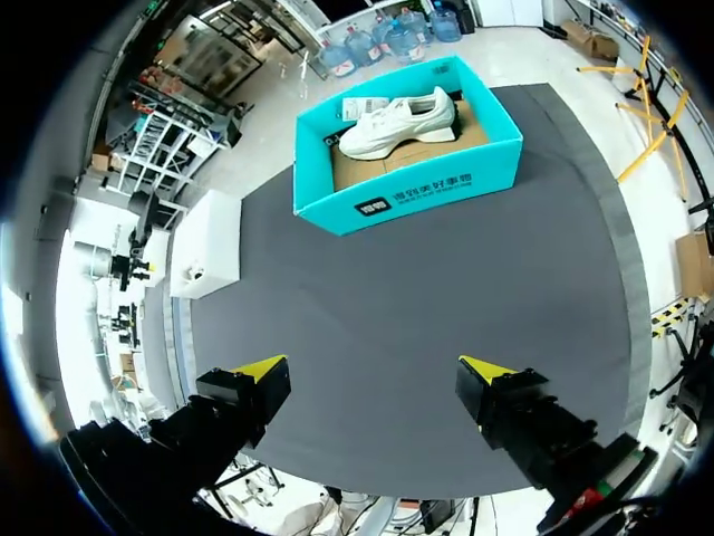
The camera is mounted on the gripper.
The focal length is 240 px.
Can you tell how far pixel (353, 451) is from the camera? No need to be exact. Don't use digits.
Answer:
Four hundred fifty-three millimetres
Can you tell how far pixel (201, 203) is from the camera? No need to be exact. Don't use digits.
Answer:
Six hundred forty millimetres
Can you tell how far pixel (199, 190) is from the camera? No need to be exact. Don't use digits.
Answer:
Two thousand seven hundred twenty-nine millimetres
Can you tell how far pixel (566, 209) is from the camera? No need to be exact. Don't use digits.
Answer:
Three hundred thirty-seven millimetres
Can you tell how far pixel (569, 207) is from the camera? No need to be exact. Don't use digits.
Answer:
Three hundred thirty-four millimetres
